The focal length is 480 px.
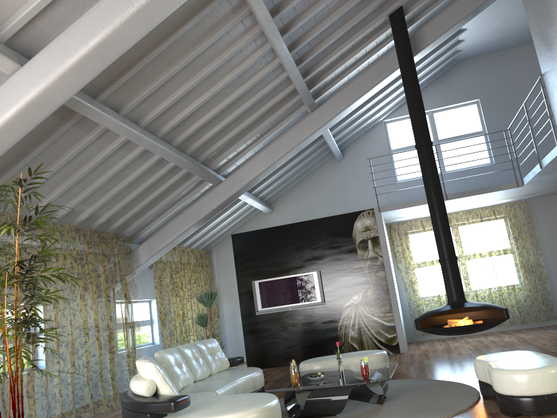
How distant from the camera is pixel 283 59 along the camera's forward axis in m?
6.08

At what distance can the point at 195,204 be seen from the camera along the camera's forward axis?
812cm

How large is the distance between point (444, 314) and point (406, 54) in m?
3.76

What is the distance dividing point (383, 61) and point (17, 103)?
5.55 metres

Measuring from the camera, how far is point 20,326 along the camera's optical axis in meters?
3.79

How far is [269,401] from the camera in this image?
11.9 feet

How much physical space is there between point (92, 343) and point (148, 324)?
1.52 m

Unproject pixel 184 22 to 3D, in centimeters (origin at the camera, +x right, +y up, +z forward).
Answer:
(-96, 190, 491)

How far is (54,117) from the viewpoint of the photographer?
500 centimetres

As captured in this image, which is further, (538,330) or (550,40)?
(538,330)

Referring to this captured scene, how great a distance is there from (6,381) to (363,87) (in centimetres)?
741

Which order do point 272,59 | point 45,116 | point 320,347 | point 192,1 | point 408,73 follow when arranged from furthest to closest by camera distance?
point 320,347 > point 408,73 > point 272,59 > point 192,1 > point 45,116

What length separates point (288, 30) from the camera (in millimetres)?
6012

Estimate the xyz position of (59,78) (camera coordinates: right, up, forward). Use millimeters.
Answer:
(-1743, 1039, 3832)

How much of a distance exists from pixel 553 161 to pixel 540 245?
349 centimetres

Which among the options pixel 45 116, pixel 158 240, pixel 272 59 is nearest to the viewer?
pixel 45 116

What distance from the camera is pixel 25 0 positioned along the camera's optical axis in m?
3.77

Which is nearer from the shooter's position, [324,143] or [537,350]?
[537,350]

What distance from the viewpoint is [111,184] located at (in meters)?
6.69

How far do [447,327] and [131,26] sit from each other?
16.1 ft

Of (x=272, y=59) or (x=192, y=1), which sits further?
(x=272, y=59)

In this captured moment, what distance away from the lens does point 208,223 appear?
10.1 m

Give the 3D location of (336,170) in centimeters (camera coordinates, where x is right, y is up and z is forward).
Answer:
(132, 88, 1096)
